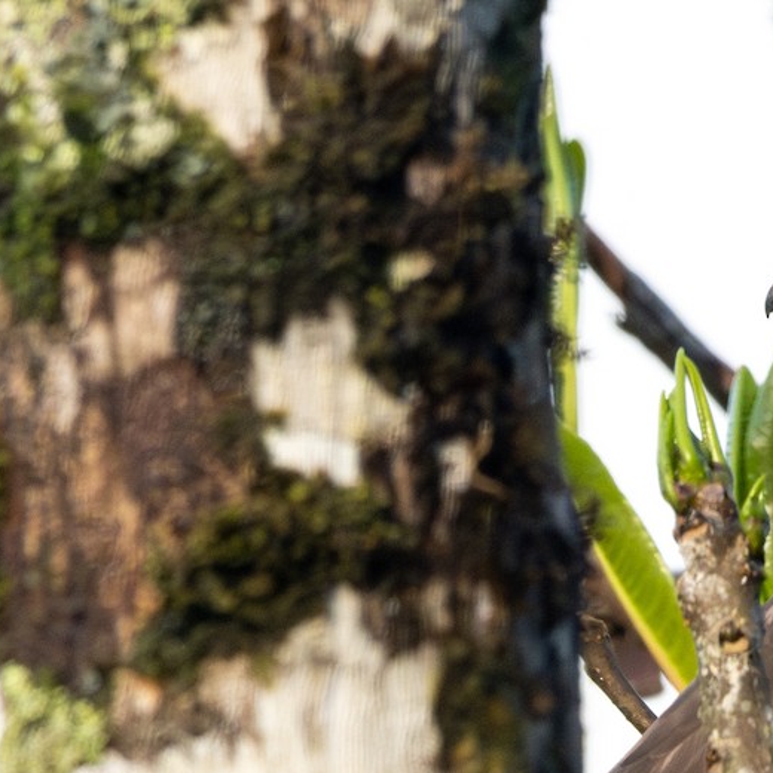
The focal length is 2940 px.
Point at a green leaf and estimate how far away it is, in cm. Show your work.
Position in the image: (631, 561)
Edge pixels: (564, 427), (689, 681)
Size in pixels = sqrt((689 - 564)**2 + (681 - 427)**2) = 283 px
Actual size ~ 7.7 cm
Depth = focal length * actual size / size in pixels = 2940 * 7.7 / 283 = 80.0 cm
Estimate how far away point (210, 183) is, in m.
0.451
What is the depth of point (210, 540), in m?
0.447
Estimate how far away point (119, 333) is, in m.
0.450
